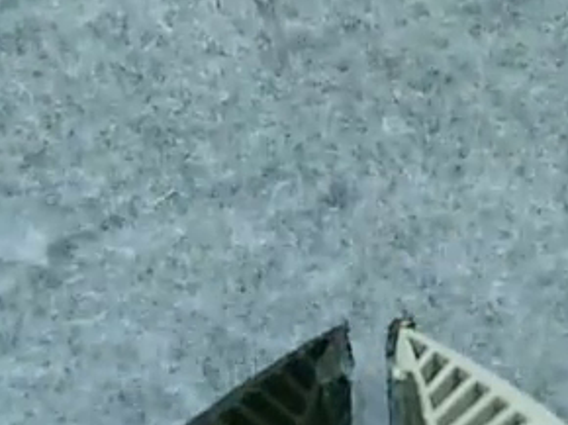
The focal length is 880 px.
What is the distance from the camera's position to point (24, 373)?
149mm

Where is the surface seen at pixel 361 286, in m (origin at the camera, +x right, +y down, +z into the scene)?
(0.012, 0.011, 0.135)

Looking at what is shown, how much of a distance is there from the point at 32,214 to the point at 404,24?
0.07m

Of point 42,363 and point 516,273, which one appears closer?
point 516,273

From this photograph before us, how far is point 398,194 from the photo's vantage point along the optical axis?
0.439 ft

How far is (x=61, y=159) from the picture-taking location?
150mm

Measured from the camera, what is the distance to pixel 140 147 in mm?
146

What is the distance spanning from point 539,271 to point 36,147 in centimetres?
8.4

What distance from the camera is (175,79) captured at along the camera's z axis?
145 millimetres

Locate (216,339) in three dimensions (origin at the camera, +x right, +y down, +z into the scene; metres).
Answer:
(-0.010, 0.020, 0.141)

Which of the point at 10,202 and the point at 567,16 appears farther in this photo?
the point at 10,202

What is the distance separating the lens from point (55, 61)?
15.1 cm

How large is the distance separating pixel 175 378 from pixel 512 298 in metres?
0.05

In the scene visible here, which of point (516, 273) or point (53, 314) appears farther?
point (53, 314)

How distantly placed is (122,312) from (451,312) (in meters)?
0.05

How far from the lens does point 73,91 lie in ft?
0.49

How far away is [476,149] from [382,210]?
1.7cm

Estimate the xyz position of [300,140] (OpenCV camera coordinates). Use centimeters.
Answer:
(0.3, -1.1, 13.9)

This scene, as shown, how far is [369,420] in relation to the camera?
132 millimetres

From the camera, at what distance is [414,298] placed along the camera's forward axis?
0.13 meters
